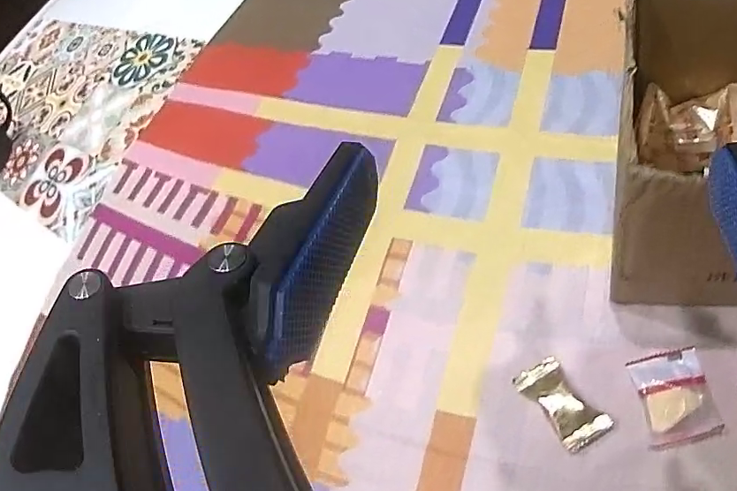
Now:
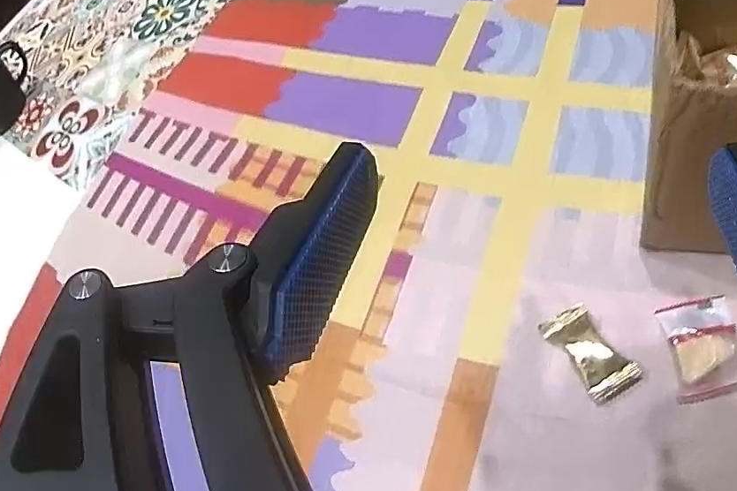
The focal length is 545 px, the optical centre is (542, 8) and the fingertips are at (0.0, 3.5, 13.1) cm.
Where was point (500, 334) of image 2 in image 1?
[476, 387]
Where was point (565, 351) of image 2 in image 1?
[539, 403]
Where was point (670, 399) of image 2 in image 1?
[641, 447]
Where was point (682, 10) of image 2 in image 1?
[649, 64]
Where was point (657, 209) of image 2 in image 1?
[624, 270]
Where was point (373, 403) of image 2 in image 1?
[358, 452]
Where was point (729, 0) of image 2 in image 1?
[697, 53]
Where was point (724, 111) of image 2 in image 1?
[681, 194]
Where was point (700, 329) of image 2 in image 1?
[669, 381]
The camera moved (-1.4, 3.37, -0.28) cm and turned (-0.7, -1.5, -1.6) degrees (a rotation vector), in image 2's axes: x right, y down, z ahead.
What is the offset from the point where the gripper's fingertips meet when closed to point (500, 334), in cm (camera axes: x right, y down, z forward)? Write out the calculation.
Same point in image 1: (476, 387)
Lens distortion: too large to triangulate
Estimated depth ≈ 26.9 cm
Right of the camera ≈ -2.4 cm
Down from the camera ≈ 18.5 cm
From the fingertips = (right, down, depth) - fingertips = (-2.4, 18.5, 26.9) - (0.0, 3.5, 13.1) = (-2.4, 15.0, 13.8) cm
Would the fingertips close on that exact spot? no
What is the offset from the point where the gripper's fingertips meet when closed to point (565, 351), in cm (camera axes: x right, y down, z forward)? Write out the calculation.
Same point in image 1: (539, 403)
Lens distortion: too large to triangulate
Estimated depth ≈ 25.8 cm
Right of the camera ≈ 1.3 cm
Down from the camera ≈ 19.0 cm
From the fingertips = (right, down, depth) - fingertips = (1.3, 19.0, 25.8) - (0.0, 3.5, 13.1) = (1.3, 15.5, 12.7) cm
Would the fingertips close on that exact spot? no
